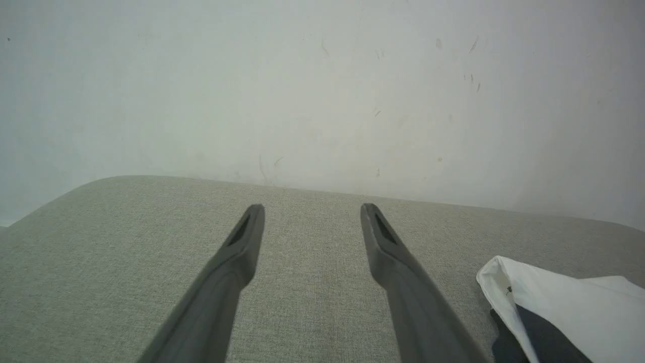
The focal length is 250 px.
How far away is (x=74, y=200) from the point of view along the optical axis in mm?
341

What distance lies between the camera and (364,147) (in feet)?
1.726

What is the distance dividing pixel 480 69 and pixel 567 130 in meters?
0.239

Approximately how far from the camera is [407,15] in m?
0.404

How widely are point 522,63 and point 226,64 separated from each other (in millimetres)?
542

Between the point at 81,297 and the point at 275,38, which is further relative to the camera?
the point at 275,38

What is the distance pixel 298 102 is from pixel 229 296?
18.01 inches

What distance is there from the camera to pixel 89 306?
0.198 m

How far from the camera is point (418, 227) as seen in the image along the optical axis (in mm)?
340

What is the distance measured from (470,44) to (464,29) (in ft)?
0.089

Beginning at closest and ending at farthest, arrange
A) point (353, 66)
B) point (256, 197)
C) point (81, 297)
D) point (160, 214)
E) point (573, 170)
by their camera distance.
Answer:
point (81, 297) → point (160, 214) → point (256, 197) → point (353, 66) → point (573, 170)

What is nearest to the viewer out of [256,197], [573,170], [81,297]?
[81,297]

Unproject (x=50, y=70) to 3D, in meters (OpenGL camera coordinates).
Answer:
(-0.545, 0.218, -0.469)

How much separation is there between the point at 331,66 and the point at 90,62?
0.468 metres

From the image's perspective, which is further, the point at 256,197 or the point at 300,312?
the point at 256,197

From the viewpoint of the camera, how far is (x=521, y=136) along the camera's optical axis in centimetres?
49.3

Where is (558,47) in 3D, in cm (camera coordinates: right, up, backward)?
(42.2, 23.0, -41.0)

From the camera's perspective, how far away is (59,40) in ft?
1.447

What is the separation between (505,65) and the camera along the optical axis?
0.431 meters

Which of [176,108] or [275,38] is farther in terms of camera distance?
[176,108]

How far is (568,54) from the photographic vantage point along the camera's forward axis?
41.4 centimetres

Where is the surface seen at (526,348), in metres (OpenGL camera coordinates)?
(0.164, -0.135, -0.186)
